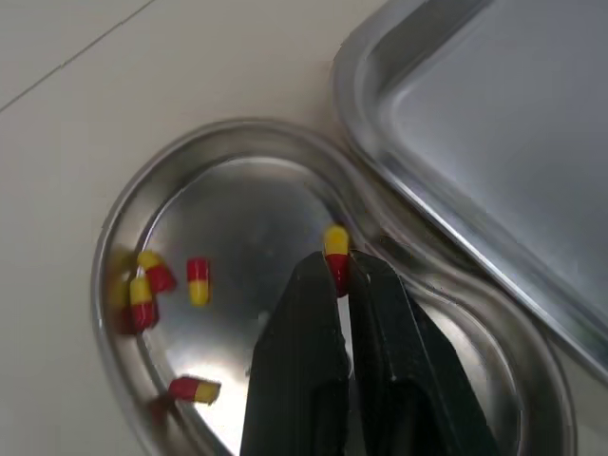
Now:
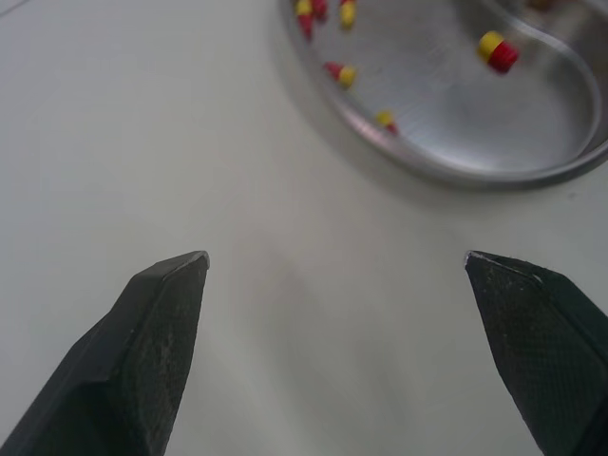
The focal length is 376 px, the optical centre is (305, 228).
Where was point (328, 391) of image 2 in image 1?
out of view
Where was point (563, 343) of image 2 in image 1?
on the gripper
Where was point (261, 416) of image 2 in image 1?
out of view
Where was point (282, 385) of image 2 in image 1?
out of view
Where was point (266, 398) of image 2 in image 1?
out of view
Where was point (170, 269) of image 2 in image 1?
on the gripper
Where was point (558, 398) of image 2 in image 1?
on the gripper
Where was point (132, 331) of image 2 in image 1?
on the gripper
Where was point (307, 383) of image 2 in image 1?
out of view
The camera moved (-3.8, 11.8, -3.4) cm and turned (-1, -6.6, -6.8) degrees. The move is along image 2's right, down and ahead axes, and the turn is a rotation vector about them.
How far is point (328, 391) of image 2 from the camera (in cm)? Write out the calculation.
Match in image 1: out of view, so can't triangulate
Depth ≈ 14.8 cm
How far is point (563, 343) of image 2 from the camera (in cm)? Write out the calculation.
Match in image 1: it moves with the camera, so can't triangulate
Depth ≈ 6.5 cm
